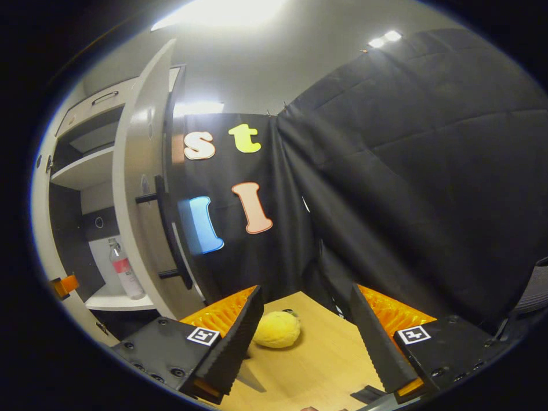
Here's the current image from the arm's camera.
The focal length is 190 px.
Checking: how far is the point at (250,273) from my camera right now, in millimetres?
900
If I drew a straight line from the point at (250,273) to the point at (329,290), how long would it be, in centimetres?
51.3
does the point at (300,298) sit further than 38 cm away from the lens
Yes
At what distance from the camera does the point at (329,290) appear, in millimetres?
1003
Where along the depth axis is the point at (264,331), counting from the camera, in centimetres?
50.6
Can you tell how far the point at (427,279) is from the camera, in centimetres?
50.1
